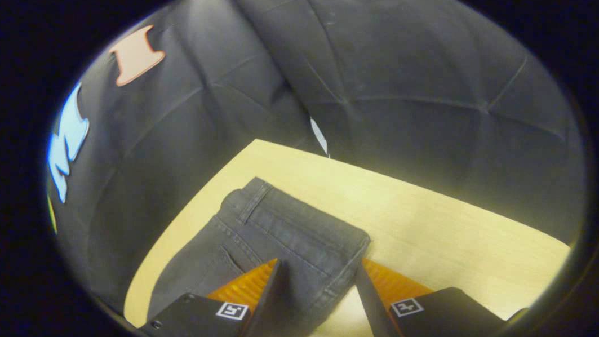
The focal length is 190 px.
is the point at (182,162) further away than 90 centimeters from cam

No

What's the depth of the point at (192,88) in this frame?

Relative to the camera, the point at (192,88) sits at a depth of 51.4 centimeters.

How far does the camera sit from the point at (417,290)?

The camera depth at the point at (417,290) is 6.7 centimeters.

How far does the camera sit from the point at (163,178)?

The estimated depth of the point at (163,178) from the camera is 51.6 centimeters.

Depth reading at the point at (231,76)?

The z-distance from the camera to the point at (231,76) is 56.7 centimeters.

